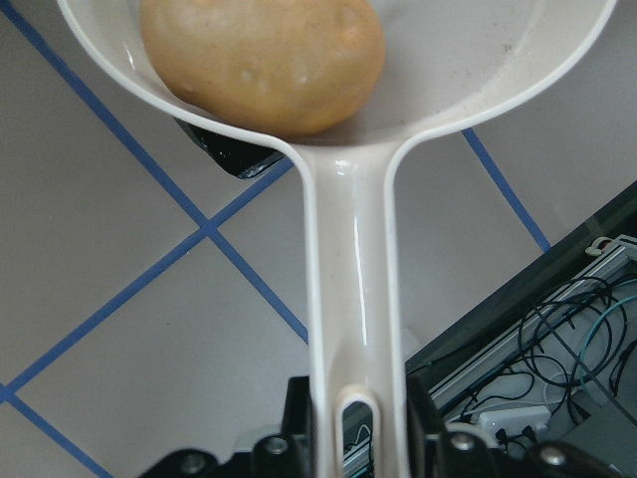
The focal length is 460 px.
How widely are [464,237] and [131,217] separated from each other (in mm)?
307

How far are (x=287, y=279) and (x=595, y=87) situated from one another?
34.2 cm

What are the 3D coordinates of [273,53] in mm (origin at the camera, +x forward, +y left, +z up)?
(203, 21, 82)

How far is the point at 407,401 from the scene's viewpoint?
13.4 cm

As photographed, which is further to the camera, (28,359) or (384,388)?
(28,359)

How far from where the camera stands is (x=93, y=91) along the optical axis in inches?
14.66

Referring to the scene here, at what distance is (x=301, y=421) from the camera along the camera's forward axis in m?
0.123

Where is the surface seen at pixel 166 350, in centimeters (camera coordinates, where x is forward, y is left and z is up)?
(43.2, 14.4, -10.4)

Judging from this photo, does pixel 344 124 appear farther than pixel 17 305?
No

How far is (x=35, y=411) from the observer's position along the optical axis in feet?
1.401

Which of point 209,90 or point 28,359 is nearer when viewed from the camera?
point 209,90

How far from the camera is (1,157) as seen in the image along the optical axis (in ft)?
1.222

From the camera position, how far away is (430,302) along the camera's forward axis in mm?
460

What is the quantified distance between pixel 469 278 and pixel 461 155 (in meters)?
0.121

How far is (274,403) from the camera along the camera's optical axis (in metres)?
0.461

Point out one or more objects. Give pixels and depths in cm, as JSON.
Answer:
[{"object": "white dustpan", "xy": [354, 280], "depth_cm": 15.3}]

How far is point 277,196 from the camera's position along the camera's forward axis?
0.415 metres

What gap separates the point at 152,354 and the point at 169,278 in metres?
0.076
